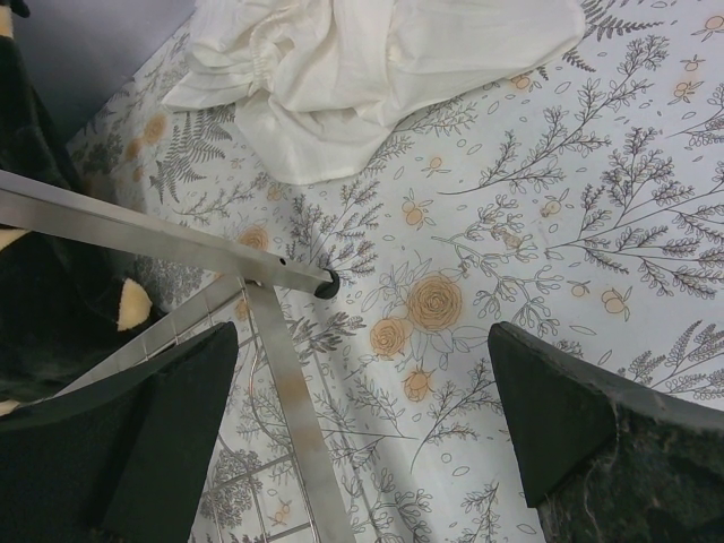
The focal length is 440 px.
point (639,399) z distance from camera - 82 millimetres
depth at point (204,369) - 121 millimetres
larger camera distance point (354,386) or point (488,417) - point (354,386)
